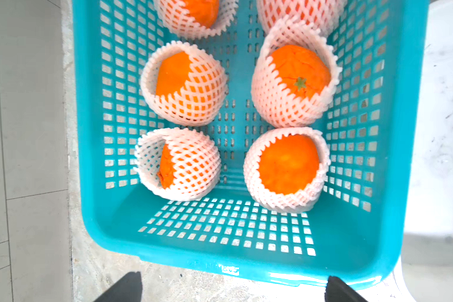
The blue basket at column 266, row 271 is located 0.065 m from the end effector's fingertips.
